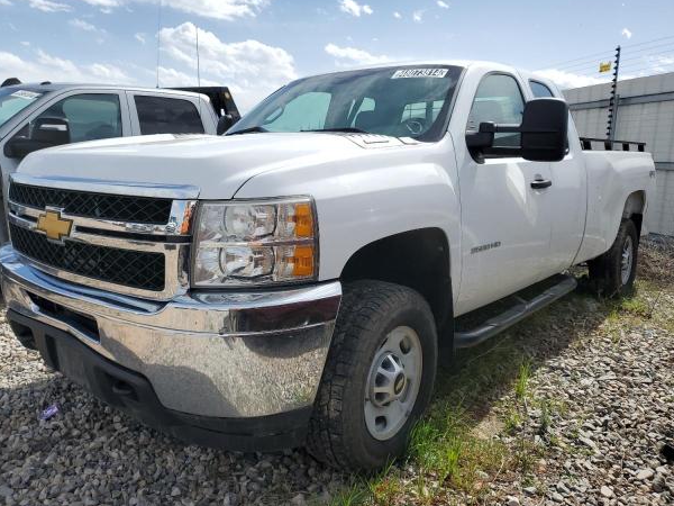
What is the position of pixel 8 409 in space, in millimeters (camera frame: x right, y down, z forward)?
(-1780, 849, 2957)

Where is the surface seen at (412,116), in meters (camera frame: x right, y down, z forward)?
(0.40, -0.72, 2.90)

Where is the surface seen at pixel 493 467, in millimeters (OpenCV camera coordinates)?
(714, 975, 2493)

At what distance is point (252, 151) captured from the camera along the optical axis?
2043 mm

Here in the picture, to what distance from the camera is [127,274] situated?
1.98 metres

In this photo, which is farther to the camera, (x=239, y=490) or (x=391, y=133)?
(x=391, y=133)

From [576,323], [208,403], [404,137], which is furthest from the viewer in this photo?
[576,323]

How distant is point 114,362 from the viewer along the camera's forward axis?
2.03 m

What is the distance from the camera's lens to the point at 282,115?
3.41m

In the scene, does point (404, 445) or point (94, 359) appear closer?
point (94, 359)

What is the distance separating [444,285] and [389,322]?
1.87ft

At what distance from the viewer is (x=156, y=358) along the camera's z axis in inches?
74.6

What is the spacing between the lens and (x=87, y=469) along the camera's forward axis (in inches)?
95.8

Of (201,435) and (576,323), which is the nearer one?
(201,435)

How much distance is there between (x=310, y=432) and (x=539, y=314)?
318 centimetres

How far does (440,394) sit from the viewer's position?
125 inches

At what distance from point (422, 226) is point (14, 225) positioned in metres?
1.94

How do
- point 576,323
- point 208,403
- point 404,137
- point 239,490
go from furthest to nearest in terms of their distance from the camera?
point 576,323 > point 404,137 > point 239,490 > point 208,403

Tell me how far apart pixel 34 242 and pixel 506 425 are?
247cm

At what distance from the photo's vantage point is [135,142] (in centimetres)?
254

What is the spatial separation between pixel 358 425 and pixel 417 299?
60cm

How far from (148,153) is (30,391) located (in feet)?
6.30

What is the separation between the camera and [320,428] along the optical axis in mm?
2127
